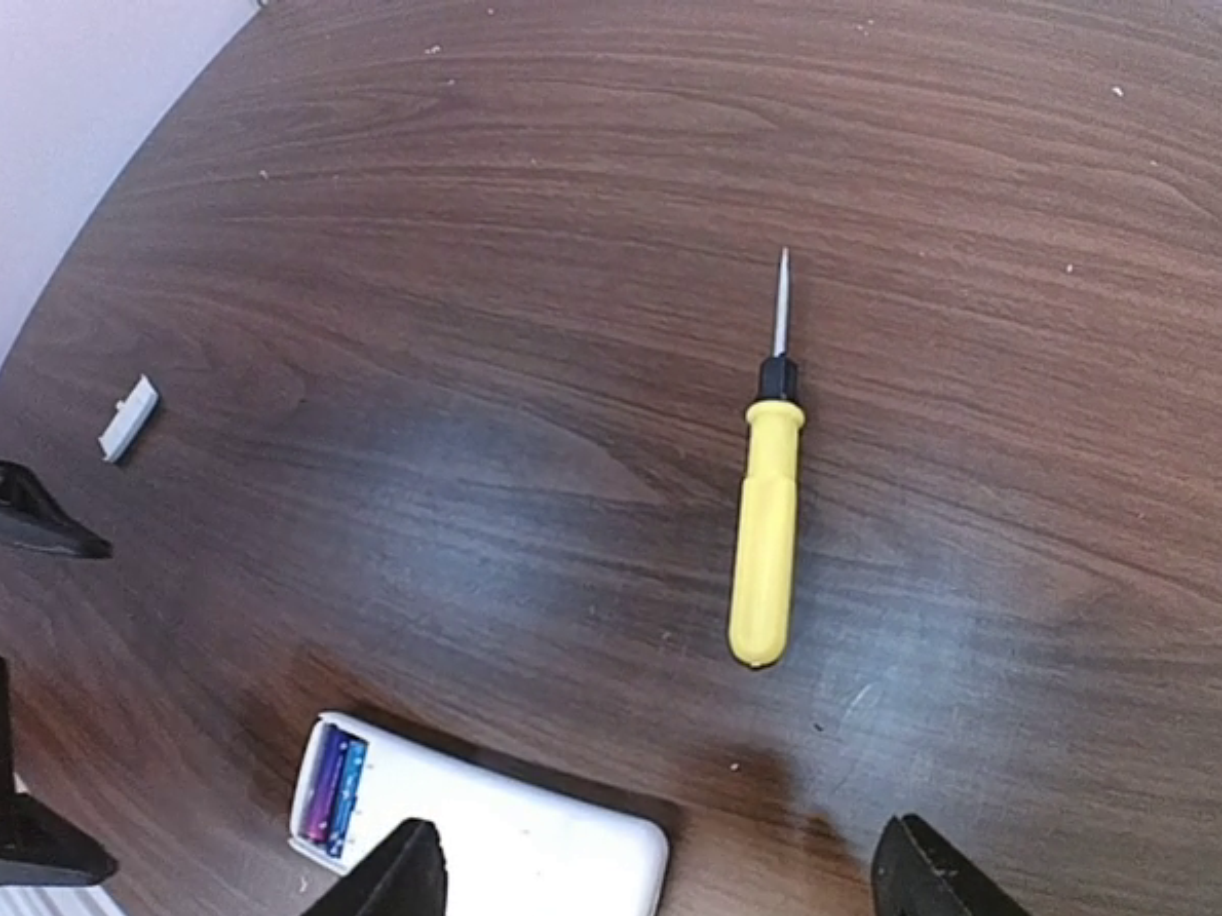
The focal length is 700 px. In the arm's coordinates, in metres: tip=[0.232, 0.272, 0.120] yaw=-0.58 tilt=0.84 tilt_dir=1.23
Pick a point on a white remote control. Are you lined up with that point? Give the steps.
White remote control: pixel (553, 873)
Where the gripper would land, going straight down: (755, 811)
Gap right in the picture ≈ -0.056 m
Gap up in the picture ≈ -0.018 m
Picture right, in the arm's axes = (cos(yaw), sin(yaw)) = (cos(-0.58), sin(-0.58)) = (0.836, -0.548)
Picture up, in the arm's axes = (-sin(yaw), cos(yaw)) = (0.548, 0.836)
Move = gap right · picture right + gap up · picture up = -0.056 · (0.836, -0.548) + (-0.018) · (0.548, 0.836) = (-0.057, 0.016) m
Target = tip + move = (0.232, 0.272) + (-0.057, 0.016) = (0.175, 0.288) m
Distance to move = √((-0.057)² + 0.016²) = 0.059 m
Lined up (within 0.02 m)? 0.059 ≥ 0.02, so no
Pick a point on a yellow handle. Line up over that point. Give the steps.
Yellow handle: pixel (769, 502)
Where the gripper would land, going straight down: (755, 811)
Gap right in the picture ≈ 0.010 m
Gap up in the picture ≈ 0.092 m
Picture right, in the arm's axes = (cos(yaw), sin(yaw)) = (cos(-0.58), sin(-0.58)) = (0.836, -0.548)
Picture up, in the arm's axes = (-sin(yaw), cos(yaw)) = (0.548, 0.836)
Move = gap right · picture right + gap up · picture up = 0.010 · (0.836, -0.548) + 0.092 · (0.548, 0.836) = (0.059, 0.071) m
Target = tip + move = (0.232, 0.272) + (0.059, 0.071) = (0.291, 0.343) m
Distance to move = √(0.059² + 0.071²) = 0.092 m
Already lined up (within 0.02 m)? 0.092 ≥ 0.02, so no
